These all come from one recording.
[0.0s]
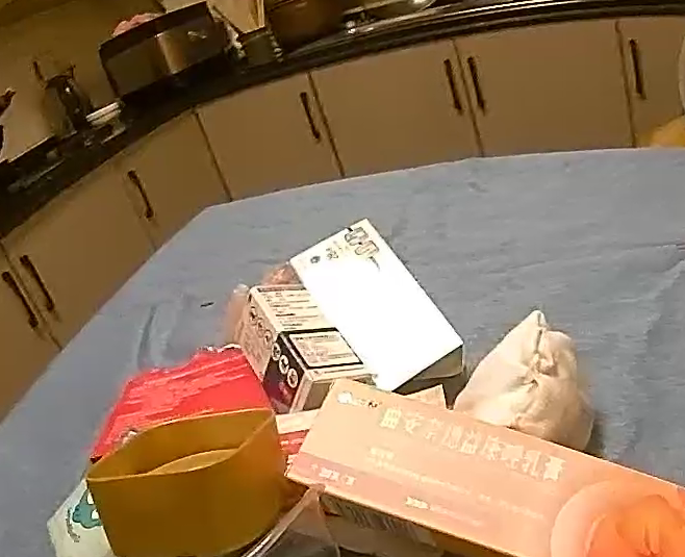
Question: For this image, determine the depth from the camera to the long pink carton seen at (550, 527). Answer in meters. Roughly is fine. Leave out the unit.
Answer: 0.2

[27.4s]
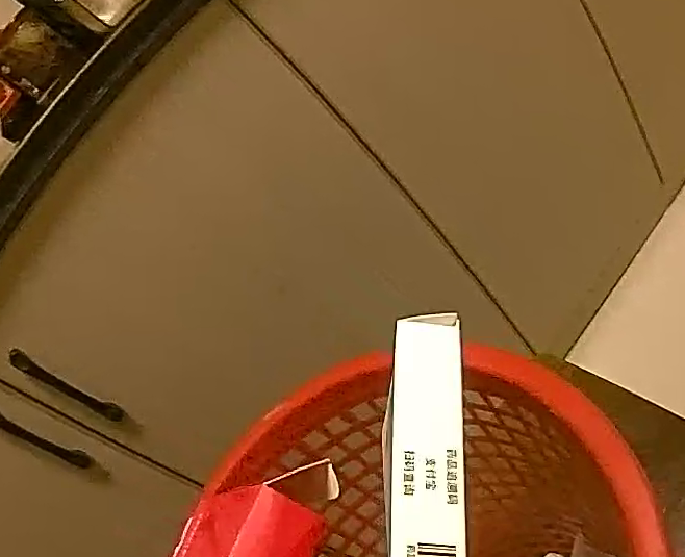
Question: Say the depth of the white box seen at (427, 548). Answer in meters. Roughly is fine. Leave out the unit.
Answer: 0.1

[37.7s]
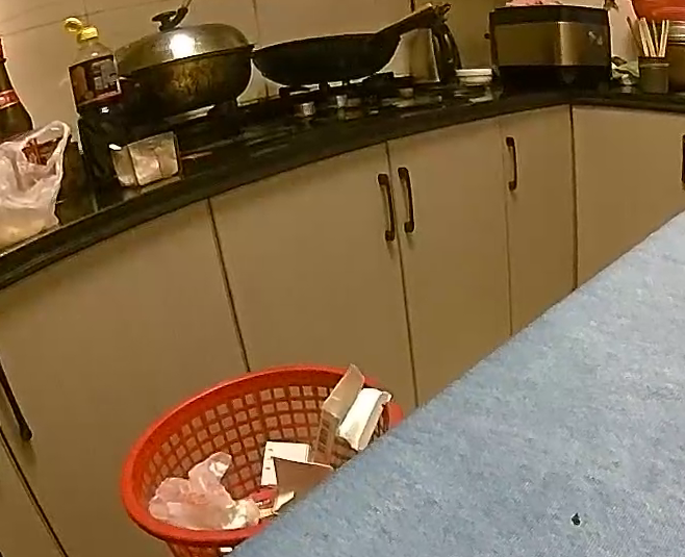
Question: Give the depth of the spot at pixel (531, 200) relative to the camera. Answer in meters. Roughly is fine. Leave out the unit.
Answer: 1.6

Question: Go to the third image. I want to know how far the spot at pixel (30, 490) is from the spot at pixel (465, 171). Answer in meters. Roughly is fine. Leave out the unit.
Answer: 1.0

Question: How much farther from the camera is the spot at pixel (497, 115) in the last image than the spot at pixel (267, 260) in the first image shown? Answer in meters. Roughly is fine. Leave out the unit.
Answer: 0.8

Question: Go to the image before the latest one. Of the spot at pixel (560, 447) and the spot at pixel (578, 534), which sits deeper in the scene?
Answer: spot at pixel (578, 534)

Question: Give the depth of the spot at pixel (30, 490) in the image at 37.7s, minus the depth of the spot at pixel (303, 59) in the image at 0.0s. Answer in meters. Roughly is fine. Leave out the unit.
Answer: -0.8

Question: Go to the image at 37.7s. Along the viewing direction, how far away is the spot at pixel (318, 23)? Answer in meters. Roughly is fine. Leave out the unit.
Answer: 1.7

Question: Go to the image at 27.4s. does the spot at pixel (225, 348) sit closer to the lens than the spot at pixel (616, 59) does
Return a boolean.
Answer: True

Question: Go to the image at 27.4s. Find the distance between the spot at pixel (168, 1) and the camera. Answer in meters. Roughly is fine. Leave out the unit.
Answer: 0.5

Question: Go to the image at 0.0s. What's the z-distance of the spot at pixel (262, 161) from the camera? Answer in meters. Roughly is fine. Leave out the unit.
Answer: 1.7

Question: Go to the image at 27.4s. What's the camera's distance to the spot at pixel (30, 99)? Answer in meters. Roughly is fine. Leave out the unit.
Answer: 0.6

